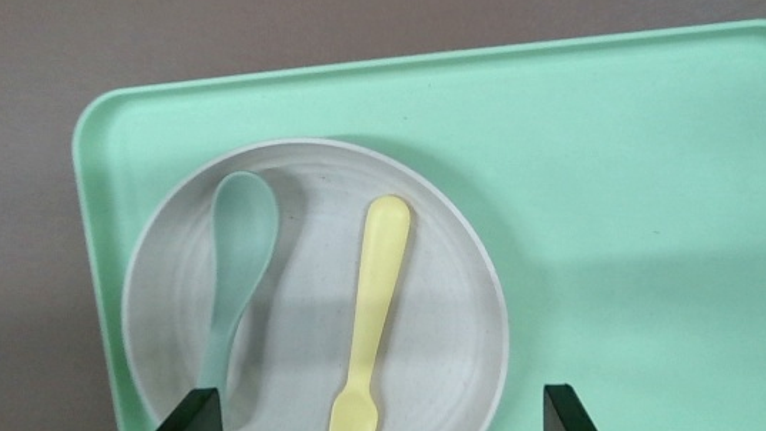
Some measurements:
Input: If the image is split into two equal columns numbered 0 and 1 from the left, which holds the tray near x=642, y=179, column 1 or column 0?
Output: column 1
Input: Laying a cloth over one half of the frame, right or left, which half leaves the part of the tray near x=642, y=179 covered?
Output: right
